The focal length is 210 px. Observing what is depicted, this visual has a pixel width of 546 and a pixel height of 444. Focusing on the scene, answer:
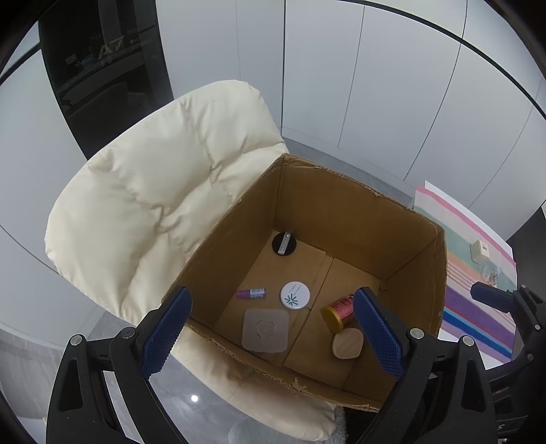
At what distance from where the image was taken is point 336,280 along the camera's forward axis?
16.71 inches

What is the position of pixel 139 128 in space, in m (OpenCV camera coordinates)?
(-0.215, -0.168, 0.261)

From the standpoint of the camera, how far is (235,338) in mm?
354

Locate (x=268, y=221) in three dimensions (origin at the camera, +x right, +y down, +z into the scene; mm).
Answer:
(-6, -20, 414)

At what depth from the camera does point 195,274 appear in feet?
0.746

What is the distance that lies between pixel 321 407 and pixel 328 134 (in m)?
1.320

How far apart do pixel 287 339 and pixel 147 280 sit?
10.03 inches

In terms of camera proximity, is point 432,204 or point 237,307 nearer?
point 237,307

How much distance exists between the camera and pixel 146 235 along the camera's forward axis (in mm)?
295

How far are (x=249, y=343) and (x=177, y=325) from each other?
277 millimetres

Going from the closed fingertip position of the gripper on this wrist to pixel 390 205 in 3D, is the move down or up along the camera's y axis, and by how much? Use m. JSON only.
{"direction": "up", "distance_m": 0.075}

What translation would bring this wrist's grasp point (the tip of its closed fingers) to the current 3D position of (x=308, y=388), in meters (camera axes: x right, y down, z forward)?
(0.035, 0.113, 0.026)

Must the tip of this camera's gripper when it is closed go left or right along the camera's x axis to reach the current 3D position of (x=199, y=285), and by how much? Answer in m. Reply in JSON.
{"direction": "left", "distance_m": 0.090}

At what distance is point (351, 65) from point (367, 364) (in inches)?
46.79

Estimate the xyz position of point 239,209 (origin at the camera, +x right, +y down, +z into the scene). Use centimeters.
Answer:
(-4.1, -2.8, 26.7)

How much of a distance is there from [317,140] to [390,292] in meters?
1.159

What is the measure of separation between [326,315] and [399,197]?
107.8 cm

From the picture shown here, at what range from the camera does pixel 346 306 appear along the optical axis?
0.342 m

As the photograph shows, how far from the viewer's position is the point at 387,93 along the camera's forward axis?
76.1cm

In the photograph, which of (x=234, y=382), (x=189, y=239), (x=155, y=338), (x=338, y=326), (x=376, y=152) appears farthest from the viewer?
(x=376, y=152)

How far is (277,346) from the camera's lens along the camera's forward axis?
0.327 meters

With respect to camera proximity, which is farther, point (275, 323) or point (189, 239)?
point (189, 239)

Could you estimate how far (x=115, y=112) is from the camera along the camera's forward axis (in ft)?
1.430

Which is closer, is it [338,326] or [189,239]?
[338,326]

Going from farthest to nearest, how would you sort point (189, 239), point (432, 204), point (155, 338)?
point (432, 204), point (189, 239), point (155, 338)

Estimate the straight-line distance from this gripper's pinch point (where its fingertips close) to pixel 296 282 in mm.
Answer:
282

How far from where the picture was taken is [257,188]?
288 mm
